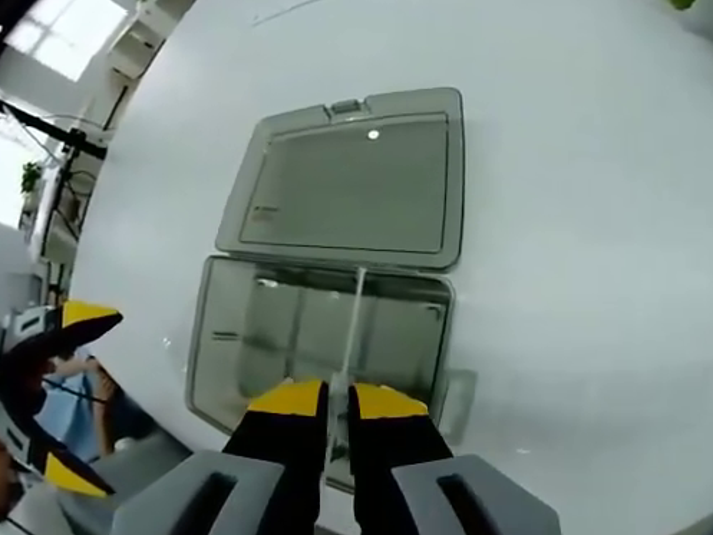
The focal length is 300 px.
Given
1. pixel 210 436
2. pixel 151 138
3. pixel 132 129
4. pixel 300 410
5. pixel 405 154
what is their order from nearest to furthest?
pixel 300 410, pixel 405 154, pixel 210 436, pixel 151 138, pixel 132 129

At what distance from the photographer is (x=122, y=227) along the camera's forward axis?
0.373 meters

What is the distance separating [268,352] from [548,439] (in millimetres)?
199

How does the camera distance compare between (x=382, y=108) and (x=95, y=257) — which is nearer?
(x=382, y=108)

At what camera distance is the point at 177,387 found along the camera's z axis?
0.252 metres

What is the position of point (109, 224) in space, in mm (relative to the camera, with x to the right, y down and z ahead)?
(-438, -69, 405)

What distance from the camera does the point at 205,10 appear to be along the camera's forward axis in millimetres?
506

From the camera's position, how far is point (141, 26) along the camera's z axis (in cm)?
239.6

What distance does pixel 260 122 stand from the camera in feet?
0.730

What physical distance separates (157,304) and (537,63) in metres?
0.438

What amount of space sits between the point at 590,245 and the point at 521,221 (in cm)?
4.8

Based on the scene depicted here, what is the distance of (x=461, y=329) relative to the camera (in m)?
0.166

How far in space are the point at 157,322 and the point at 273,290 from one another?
0.177 metres

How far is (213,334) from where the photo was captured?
0.651 ft

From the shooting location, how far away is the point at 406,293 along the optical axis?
180 millimetres

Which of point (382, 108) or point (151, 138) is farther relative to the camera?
point (151, 138)

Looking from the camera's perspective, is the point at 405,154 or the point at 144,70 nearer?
the point at 405,154

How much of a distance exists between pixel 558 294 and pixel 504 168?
0.085 metres

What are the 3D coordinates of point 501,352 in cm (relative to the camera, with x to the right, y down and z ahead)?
(8.2, 4.9, 15.4)

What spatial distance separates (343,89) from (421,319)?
0.203 metres

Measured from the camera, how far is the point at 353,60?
23.9cm

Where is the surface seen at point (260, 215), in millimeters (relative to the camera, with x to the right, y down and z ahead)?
(-68, -36, 206)

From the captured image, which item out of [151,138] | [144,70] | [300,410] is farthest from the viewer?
[144,70]
